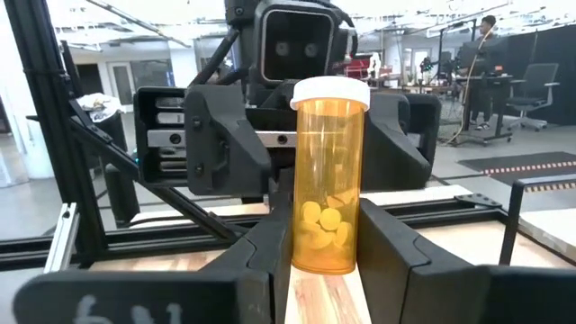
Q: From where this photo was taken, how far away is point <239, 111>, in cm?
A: around 14.3cm
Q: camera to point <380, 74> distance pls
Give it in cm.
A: around 533.1cm
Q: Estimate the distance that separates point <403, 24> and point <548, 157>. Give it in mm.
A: around 3072mm
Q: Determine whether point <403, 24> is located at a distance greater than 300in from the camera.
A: no
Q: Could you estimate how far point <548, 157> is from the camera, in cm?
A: around 338.6cm
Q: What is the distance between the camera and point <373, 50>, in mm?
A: around 5253mm
